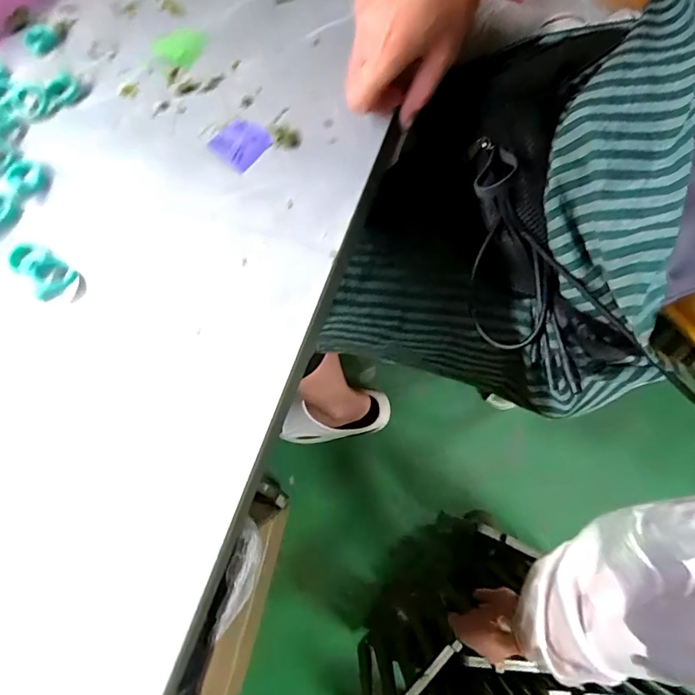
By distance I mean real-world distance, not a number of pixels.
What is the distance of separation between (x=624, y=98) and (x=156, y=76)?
1.222 feet

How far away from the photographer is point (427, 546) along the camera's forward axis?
3.044 ft

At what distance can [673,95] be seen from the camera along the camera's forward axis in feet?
0.941

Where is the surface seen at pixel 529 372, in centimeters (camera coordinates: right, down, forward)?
(18.4, 2.4, 45.1)

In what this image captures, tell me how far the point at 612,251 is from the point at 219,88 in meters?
0.338

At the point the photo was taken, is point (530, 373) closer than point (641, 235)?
No

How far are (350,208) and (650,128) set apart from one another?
0.212m

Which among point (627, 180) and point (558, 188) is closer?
point (627, 180)

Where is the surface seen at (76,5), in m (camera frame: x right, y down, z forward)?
(-0.263, -0.332, 0.394)

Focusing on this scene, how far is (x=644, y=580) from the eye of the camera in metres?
0.333

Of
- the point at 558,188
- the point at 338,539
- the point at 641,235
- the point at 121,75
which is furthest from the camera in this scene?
the point at 338,539

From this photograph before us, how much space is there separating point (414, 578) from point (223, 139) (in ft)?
2.878

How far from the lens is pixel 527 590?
17.34 inches

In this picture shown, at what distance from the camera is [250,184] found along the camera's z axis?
32.9cm

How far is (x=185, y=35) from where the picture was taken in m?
0.356

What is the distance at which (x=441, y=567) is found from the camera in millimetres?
913

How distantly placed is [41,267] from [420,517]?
2.778ft

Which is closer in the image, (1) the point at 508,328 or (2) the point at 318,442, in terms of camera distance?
(1) the point at 508,328

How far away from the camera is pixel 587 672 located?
407 mm

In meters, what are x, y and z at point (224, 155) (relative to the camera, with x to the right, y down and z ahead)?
(-0.098, -0.152, 0.332)

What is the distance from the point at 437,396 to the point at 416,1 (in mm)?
755

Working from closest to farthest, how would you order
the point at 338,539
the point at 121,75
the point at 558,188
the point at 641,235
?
the point at 641,235 → the point at 558,188 → the point at 121,75 → the point at 338,539

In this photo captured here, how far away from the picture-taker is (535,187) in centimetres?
36.8
